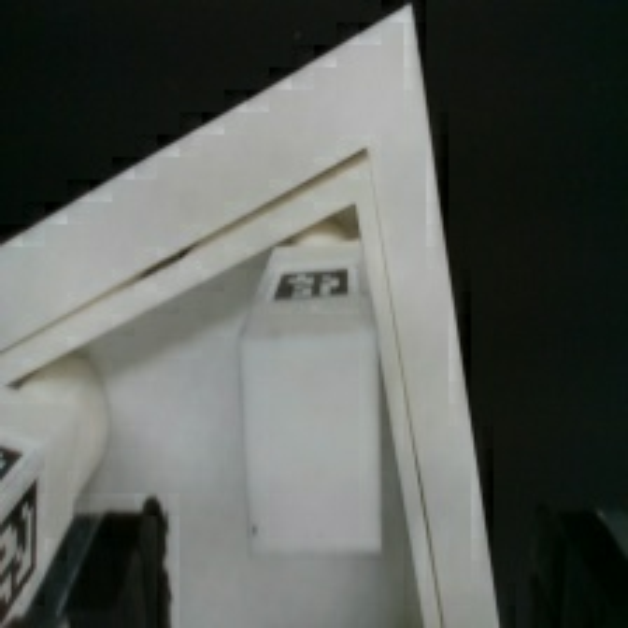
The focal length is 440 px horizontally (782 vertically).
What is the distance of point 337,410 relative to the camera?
0.317ft

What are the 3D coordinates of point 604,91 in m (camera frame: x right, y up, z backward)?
(0.110, 0.047, -0.170)

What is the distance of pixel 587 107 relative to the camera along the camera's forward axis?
17.2 centimetres

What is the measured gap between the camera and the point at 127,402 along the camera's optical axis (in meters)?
0.20

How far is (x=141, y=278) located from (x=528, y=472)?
165 mm

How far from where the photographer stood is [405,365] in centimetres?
16.1

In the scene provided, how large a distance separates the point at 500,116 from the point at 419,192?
45 mm

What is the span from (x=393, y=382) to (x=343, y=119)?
0.06 m

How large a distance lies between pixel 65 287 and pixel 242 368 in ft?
0.33

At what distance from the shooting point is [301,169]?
0.15 meters

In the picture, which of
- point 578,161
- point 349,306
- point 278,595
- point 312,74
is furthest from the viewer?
point 278,595

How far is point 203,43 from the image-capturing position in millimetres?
174

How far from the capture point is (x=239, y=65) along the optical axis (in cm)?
17.5

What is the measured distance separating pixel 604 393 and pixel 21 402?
231mm

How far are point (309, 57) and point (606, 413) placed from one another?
0.492 feet

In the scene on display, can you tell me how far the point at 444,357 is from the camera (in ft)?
0.52

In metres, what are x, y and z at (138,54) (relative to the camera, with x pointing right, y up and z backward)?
(-0.071, 0.057, -0.176)

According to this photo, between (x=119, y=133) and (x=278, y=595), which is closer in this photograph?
(x=119, y=133)

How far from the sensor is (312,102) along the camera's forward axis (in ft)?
0.49

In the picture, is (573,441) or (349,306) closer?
(349,306)

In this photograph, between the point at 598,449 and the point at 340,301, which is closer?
the point at 340,301

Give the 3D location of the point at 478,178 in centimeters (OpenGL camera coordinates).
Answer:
(6.4, 2.9, -17.7)

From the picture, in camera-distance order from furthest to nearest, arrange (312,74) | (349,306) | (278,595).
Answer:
(278,595) > (312,74) > (349,306)
